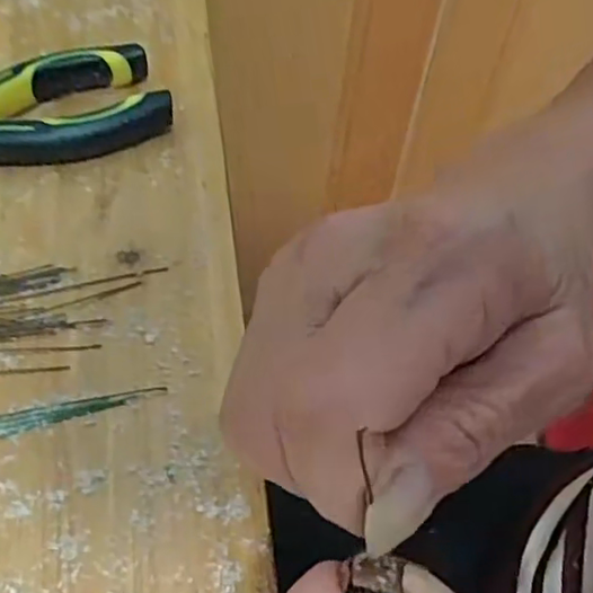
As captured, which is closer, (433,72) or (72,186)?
(72,186)

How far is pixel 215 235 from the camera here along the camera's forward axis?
275 millimetres

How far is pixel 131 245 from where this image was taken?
0.268 m

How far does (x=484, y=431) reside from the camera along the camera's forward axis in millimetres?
144

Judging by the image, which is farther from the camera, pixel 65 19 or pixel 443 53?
pixel 443 53

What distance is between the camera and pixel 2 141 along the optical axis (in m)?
0.279

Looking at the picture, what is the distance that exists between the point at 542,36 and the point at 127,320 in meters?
0.476

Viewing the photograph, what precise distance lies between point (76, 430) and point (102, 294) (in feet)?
0.185

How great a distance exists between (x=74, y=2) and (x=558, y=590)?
35.3 centimetres

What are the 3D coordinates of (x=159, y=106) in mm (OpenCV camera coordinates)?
(-57, -78, 299)

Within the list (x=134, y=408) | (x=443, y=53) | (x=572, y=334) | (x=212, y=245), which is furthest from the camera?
(x=443, y=53)

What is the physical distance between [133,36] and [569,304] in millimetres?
274

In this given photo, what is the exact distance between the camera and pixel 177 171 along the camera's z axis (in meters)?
0.294

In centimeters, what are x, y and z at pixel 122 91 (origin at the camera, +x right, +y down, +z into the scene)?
(-7.9, -9.1, 32.3)

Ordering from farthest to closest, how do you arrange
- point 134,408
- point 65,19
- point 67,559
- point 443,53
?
point 443,53
point 65,19
point 134,408
point 67,559

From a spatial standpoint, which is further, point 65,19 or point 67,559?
point 65,19

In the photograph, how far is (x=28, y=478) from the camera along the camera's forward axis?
205mm

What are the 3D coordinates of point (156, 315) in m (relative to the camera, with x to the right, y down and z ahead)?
(-0.051, 0.007, 0.250)

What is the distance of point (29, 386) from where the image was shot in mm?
225

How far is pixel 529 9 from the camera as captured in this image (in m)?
0.576

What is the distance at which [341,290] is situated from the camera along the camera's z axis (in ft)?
0.480

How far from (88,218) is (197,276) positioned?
52 millimetres

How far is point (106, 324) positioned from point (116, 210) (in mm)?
56
